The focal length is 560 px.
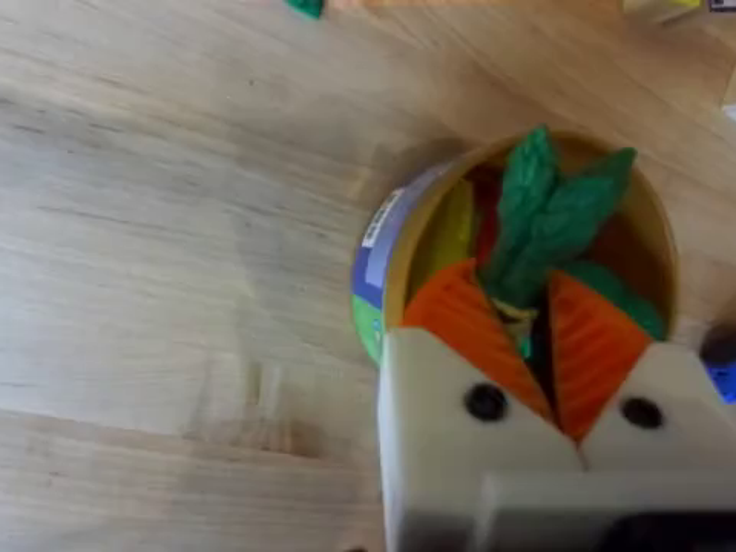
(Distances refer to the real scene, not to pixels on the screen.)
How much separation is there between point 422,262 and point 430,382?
118 millimetres

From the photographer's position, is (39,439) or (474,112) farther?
(474,112)

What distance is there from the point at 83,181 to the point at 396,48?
179 mm

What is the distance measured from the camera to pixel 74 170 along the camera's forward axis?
0.259m

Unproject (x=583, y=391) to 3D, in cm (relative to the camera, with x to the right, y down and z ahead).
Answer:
(4.8, 2.6, 12.5)

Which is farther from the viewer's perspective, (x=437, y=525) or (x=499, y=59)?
(x=499, y=59)

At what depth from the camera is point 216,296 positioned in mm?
282

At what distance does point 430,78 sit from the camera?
32.2 cm

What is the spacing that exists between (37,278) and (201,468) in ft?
0.395

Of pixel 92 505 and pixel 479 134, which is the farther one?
pixel 479 134

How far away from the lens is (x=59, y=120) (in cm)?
25.7

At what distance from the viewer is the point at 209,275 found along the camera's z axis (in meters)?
0.281

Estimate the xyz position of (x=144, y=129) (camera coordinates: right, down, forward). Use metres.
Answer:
(-0.108, -0.071, 0.270)

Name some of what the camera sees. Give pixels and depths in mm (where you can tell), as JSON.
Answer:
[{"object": "yellow-tan bucket", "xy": [391, 262], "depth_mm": 231}, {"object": "vegetable", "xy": [551, 207]}]

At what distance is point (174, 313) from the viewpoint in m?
0.275

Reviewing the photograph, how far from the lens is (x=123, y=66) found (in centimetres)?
26.6

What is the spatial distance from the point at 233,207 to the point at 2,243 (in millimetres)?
104

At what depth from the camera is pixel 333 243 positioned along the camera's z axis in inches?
11.93
